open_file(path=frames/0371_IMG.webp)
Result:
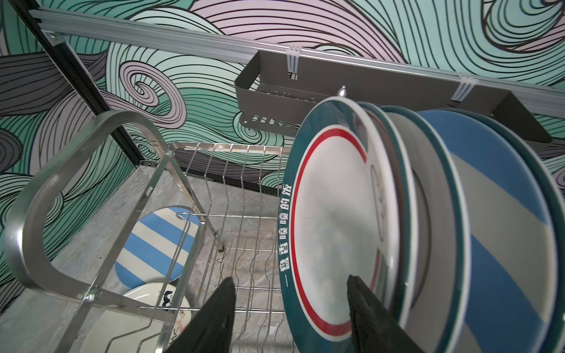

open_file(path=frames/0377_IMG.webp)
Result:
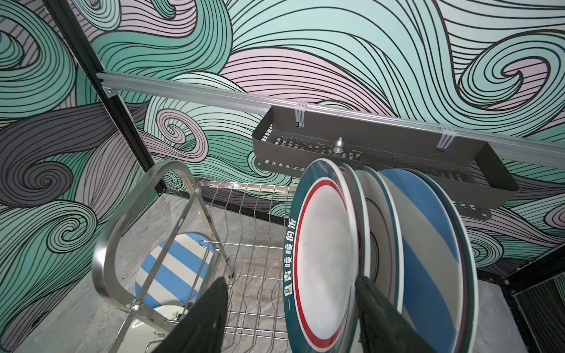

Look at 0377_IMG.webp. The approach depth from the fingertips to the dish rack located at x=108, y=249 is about 3 inches.
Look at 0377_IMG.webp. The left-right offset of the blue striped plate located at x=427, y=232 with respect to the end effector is 4 inches right.
